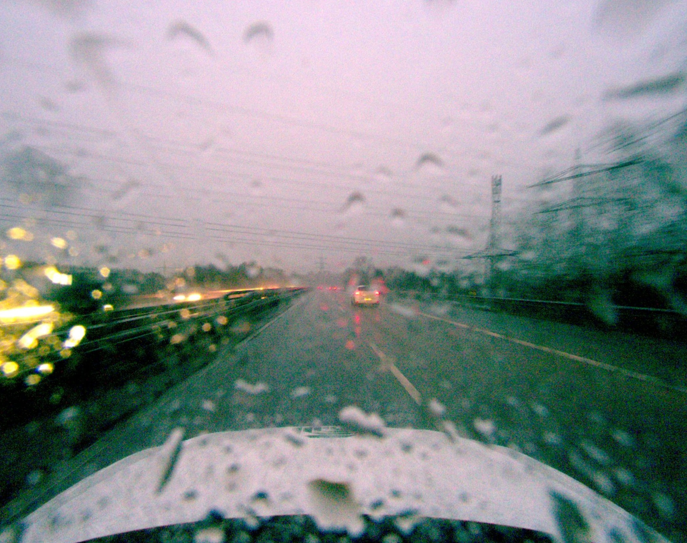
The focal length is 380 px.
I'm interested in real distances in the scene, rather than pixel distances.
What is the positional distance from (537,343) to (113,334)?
30.6ft

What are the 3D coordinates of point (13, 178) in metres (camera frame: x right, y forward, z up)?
(-4.07, 4.47, 1.12)

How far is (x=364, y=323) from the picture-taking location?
2509 centimetres

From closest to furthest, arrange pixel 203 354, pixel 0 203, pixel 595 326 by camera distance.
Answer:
pixel 0 203 < pixel 203 354 < pixel 595 326

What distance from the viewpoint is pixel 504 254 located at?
90.3 feet

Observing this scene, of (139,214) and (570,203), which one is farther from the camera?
(570,203)

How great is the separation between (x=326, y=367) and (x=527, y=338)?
20.1 ft

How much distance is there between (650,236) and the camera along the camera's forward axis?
1959cm

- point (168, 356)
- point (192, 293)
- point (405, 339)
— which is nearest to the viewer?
point (168, 356)

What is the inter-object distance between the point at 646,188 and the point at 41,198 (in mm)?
29050

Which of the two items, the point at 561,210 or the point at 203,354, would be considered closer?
the point at 203,354

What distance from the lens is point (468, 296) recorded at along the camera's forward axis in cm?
2620

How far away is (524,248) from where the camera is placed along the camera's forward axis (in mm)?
29395

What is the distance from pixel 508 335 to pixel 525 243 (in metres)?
19.1

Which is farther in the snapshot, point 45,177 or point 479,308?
point 479,308

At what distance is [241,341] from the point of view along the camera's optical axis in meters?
10.1

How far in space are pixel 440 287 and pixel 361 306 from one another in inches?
622

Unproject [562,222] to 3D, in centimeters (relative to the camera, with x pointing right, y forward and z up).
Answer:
(1450, 2695, 319)

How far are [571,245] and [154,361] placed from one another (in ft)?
95.7

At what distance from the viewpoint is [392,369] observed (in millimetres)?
6933

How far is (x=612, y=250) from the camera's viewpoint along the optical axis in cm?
2365

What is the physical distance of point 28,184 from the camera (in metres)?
4.54

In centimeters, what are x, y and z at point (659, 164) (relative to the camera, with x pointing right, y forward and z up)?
(1301, 1705, 435)
